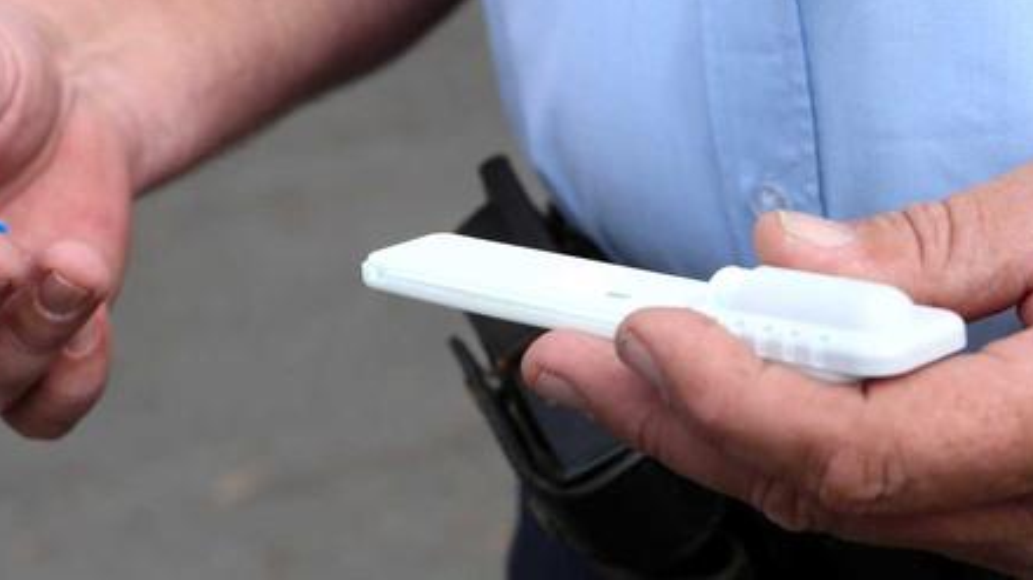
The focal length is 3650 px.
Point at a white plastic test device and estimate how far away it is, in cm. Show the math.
Pixel: (728, 297)
Edge pixels: (362, 264), (963, 339)
Apparent size = sqrt((963 - 362)**2 + (339 - 264)**2) = 606 px
Real size ~ 12.4 cm
Depth = focal length * real size / apparent size = 3650 * 12.4 / 606 = 74.7 cm
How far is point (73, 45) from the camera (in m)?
1.018
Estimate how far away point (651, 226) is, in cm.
95.2
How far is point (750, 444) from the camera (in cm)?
73.3
